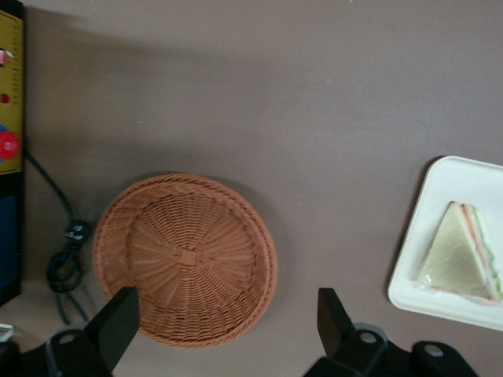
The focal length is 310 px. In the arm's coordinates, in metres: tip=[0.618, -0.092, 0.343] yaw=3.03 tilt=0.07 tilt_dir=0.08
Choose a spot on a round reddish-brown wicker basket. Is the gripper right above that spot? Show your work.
Round reddish-brown wicker basket: at (184, 259)
Going straight down, the gripper lands at: (258, 187)
Error right in the picture ≈ -0.125 m
Error up in the picture ≈ -0.120 m
Picture right, in the arm's axes = (cos(yaw), sin(yaw)) = (cos(3.03), sin(3.03)) = (-0.994, 0.111)
Picture up, in the arm's axes = (-sin(yaw), cos(yaw)) = (-0.111, -0.994)
Move = error right × picture right + error up × picture up = -0.125 × (-0.994, 0.111) + (-0.120) × (-0.111, -0.994) = (0.138, 0.105) m
Target = tip + move = (0.618, -0.092) + (0.138, 0.105) = (0.756, 0.013) m
Length of the move = √(0.138² + 0.105²) = 0.173 m
Lined up (within 0.02 m)? 0.173 ≥ 0.02, so no
